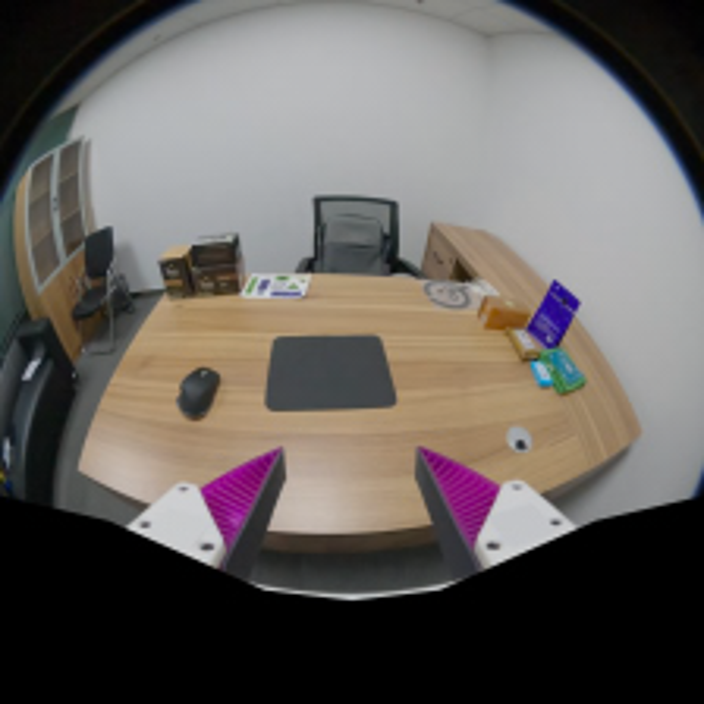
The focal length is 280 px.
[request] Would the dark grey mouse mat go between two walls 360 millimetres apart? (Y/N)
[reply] Y.
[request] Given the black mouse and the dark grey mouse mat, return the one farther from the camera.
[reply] The dark grey mouse mat is more distant.
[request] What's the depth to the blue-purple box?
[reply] Roughly 654 millimetres.
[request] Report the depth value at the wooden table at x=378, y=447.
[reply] It's about 458 millimetres away.
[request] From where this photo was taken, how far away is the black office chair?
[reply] It's 1179 millimetres away.
